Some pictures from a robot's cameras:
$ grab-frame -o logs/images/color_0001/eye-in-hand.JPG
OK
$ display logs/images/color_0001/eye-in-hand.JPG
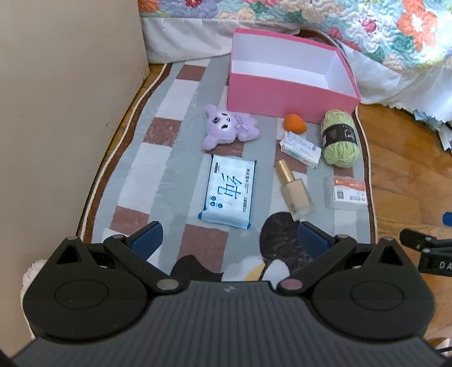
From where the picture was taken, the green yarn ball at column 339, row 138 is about 35.8 cm away.
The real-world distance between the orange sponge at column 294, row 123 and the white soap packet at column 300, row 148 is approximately 5.8 cm.
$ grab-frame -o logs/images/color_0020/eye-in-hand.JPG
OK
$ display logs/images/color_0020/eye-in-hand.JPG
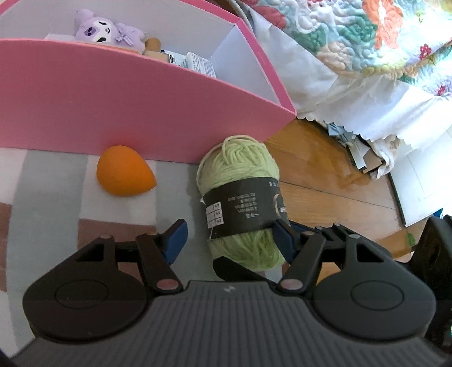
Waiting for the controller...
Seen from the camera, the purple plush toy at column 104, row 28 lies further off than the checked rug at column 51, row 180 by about 5.0 cm.
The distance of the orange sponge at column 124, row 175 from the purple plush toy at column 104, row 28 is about 19.5 cm.
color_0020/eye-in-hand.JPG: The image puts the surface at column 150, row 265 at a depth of 7.2 cm.
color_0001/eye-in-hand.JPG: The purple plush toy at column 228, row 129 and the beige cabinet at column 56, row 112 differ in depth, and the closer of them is the beige cabinet.
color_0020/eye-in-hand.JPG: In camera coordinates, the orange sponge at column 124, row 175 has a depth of 14.2 cm.
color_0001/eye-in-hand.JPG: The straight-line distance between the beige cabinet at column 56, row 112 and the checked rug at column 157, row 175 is 20.8 cm.
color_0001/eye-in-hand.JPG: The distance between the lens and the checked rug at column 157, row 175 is 36.2 cm.
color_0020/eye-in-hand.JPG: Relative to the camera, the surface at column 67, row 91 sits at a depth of 9.2 cm.
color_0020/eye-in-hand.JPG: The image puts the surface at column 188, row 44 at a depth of 27.4 cm.
